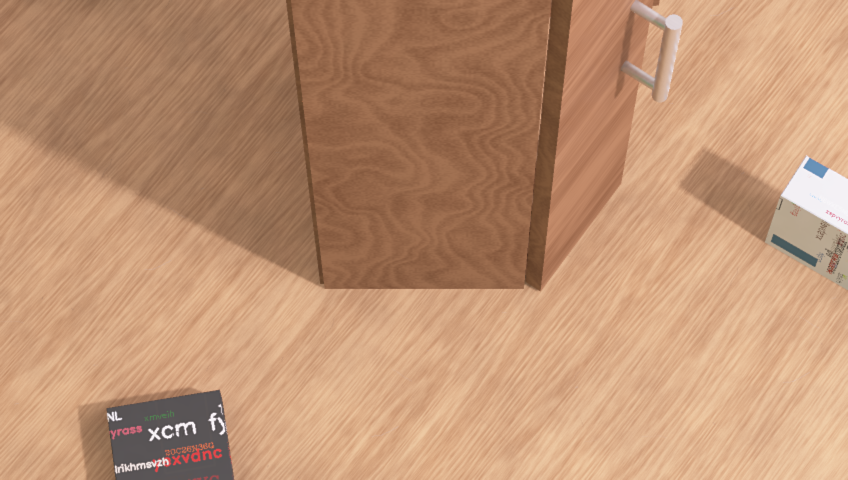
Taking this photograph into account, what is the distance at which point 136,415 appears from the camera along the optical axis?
1.80m

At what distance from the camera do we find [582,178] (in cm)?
175.4

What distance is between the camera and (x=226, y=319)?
1.86m

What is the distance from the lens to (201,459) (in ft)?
5.88

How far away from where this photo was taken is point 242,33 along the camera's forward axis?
1952 mm

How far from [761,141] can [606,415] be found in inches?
10.14

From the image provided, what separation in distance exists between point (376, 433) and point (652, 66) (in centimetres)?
37.2

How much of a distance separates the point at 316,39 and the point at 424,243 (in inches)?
13.15

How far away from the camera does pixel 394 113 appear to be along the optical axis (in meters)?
1.58

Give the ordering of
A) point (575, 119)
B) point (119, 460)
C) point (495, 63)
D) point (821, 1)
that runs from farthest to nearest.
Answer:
point (821, 1) > point (119, 460) > point (575, 119) > point (495, 63)

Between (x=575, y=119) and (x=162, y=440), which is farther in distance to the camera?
(x=162, y=440)

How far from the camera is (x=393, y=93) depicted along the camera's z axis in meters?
1.55

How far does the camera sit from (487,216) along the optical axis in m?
1.74

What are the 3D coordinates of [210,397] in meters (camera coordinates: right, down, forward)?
(-0.157, 0.116, 1.809)

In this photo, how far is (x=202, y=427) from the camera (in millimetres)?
1801

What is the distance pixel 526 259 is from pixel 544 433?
0.13 m

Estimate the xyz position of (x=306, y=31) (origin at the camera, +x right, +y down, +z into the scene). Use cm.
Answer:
(-7.0, -12.5, 147.0)

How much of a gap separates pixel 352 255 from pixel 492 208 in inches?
5.30

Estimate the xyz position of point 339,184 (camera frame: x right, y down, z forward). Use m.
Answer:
(-0.058, -0.038, 1.684)

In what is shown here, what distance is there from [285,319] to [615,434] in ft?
0.86

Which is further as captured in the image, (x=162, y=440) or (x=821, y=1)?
(x=821, y=1)

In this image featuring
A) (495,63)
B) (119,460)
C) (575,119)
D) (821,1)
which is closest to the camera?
(495,63)
